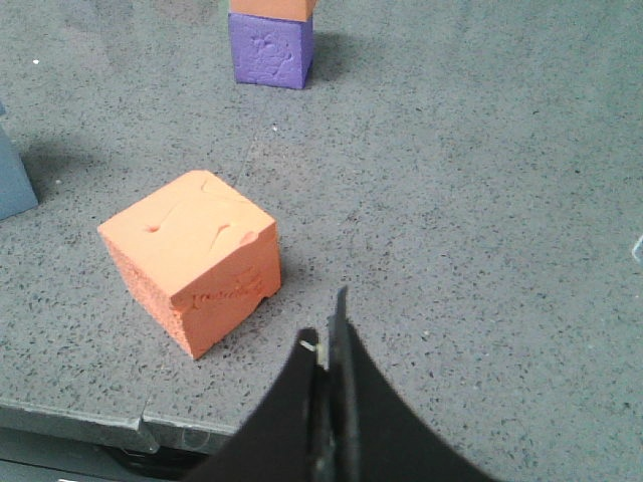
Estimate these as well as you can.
what is distance between the orange cube seen at (x=196, y=256) and the surface at (x=475, y=363)
(in metres) Use a full sentence. Between the orange cube seen at (x=196, y=256) and the surface at (x=475, y=363), the distance is 0.153 m.
Tell me the distance from the viewpoint to the surface at (x=96, y=101). (in metres) Use a full sentence. As far as I can tell, the surface at (x=96, y=101) is 0.409 m from the camera.
What depth does the camera see the orange cube seen at (x=196, y=256) at (metres)? Use a full sentence. The distance from the camera to the orange cube seen at (x=196, y=256) comes out to 0.229 m.
How far into the scene is the surface at (x=19, y=53), counting from the camera (metres)? Use a full sentence. The surface at (x=19, y=53) lies at roughly 0.456 m from the camera.
How far away from the viewer does the surface at (x=232, y=263) sit (metres)? Use a full sentence. Relative to the camera, the surface at (x=232, y=263) sits at a depth of 0.236 m.
distance from camera to the surface at (x=475, y=363) (metres)? Use a full sentence. The camera depth at the surface at (x=475, y=363) is 0.260 m.
Ranking the surface at (x=189, y=262) and the surface at (x=287, y=75) by distance from the camera, which comes out farther? Use a full sentence. Given the surface at (x=189, y=262) and the surface at (x=287, y=75), the farther one from the lens is the surface at (x=287, y=75).
